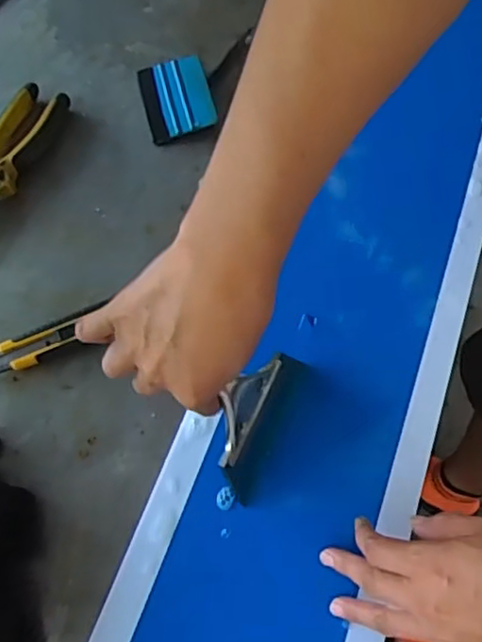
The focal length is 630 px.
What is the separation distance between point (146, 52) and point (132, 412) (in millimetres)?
400

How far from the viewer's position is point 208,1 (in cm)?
70.6

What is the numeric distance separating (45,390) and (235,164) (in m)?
0.316

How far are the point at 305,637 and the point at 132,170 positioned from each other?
1.441ft

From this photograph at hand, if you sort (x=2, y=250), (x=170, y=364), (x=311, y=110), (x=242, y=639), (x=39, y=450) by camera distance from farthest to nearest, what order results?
(x=2, y=250) > (x=39, y=450) > (x=242, y=639) > (x=170, y=364) > (x=311, y=110)

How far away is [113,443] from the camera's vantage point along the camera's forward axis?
52.3 cm

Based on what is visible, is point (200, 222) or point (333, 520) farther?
point (333, 520)

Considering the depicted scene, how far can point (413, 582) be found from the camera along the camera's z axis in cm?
40.2

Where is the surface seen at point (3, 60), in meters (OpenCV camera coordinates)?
(-0.255, -0.279, 0.664)

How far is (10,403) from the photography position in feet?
1.754

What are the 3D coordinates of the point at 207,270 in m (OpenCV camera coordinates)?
(-0.017, -0.027, 0.330)

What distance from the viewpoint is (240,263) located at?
32.4cm

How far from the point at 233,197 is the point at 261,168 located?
0.022 metres

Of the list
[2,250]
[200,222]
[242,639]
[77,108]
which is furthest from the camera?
[77,108]

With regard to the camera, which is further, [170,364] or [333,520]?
[333,520]

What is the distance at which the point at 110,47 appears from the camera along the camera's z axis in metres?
0.680

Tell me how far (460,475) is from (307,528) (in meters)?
0.717

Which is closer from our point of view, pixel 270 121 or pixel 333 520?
pixel 270 121

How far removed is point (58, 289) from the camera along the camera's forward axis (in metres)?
0.574

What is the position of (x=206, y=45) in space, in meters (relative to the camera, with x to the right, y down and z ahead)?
(-0.039, -0.305, 0.677)

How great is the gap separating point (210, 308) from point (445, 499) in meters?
0.987

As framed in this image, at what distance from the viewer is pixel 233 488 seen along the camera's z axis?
1.654ft

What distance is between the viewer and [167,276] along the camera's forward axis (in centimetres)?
34.9
